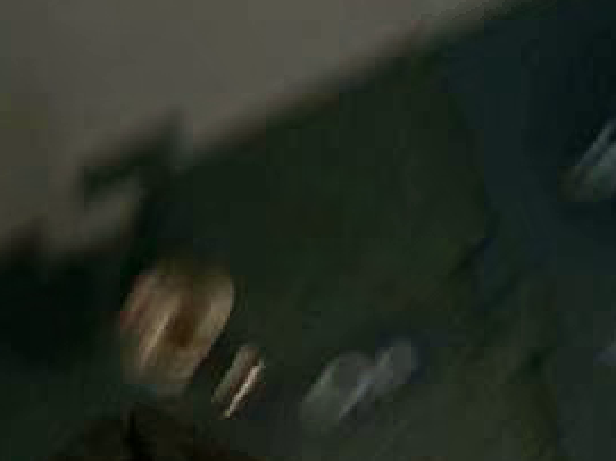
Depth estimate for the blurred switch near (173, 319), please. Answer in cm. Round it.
Estimated at 15 cm.
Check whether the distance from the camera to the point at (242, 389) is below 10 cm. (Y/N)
N
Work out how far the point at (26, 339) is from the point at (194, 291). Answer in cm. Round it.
approx 3 cm
